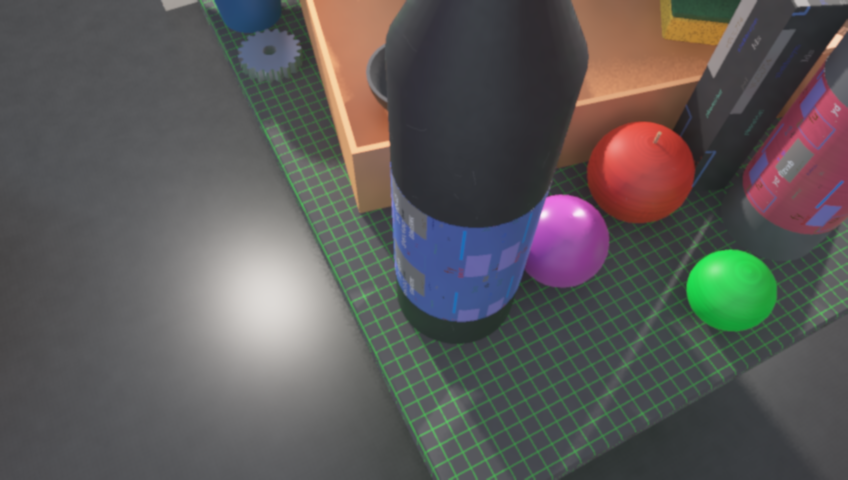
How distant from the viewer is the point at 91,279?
1.379 meters

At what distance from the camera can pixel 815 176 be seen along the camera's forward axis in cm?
40.7

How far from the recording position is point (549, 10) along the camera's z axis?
232mm

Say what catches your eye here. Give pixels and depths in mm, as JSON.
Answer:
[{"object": "ball", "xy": [731, 290], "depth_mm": 414}]

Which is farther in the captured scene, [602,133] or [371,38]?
[371,38]

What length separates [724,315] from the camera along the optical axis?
1.378 feet

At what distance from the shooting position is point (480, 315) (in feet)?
1.339

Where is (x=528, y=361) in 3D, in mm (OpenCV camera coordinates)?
(74, 86, 440)

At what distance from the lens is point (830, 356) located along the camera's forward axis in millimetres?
1313

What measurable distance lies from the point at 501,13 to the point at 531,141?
5.7 centimetres

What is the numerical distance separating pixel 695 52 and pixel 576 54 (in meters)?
0.416

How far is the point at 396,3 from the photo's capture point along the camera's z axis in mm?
631

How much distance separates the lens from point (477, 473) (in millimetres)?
400

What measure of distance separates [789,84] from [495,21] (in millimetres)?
290

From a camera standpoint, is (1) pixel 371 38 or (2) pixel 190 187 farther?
(2) pixel 190 187

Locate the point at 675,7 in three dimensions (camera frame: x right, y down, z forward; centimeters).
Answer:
(23.6, -21.8, 58.5)

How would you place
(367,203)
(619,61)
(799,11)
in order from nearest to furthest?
1. (799,11)
2. (367,203)
3. (619,61)

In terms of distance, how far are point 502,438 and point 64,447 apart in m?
1.107
